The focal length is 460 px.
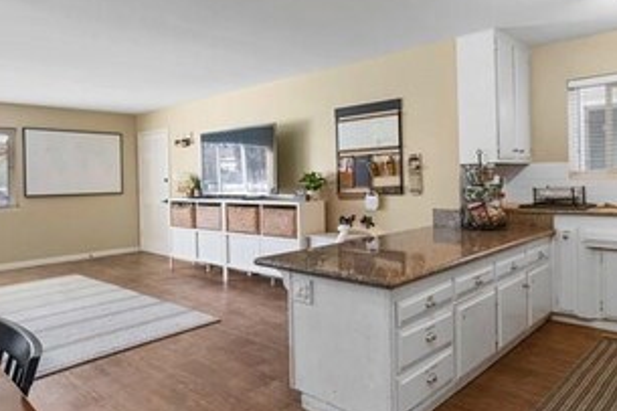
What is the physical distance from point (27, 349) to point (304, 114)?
4290 millimetres

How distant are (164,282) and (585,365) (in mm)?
4140

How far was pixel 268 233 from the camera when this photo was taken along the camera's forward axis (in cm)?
511

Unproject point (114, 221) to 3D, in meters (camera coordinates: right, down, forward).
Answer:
(-3.26, 0.24, 7.42)

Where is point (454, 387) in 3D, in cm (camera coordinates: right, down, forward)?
(77, 98, 268)

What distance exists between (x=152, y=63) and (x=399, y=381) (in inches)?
144

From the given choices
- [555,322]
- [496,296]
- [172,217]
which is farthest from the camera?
[172,217]

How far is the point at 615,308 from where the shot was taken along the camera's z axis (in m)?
3.60

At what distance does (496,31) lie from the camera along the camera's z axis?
378 cm

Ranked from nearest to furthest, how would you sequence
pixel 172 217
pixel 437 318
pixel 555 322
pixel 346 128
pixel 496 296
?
1. pixel 437 318
2. pixel 496 296
3. pixel 555 322
4. pixel 346 128
5. pixel 172 217

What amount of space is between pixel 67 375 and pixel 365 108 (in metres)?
3.45

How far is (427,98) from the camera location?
428 cm

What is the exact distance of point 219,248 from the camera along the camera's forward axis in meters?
5.62

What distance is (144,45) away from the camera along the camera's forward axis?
12.4ft

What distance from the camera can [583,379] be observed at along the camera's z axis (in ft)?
9.45

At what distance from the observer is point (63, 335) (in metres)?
3.57

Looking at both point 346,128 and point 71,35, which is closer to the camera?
point 71,35

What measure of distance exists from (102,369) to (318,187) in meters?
2.75

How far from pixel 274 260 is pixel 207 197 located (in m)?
3.67

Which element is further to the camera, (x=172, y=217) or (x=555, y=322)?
(x=172, y=217)

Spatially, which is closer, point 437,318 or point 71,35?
point 437,318

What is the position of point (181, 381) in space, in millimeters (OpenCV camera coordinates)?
(-794, 1050, 2819)

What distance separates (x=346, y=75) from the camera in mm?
4834
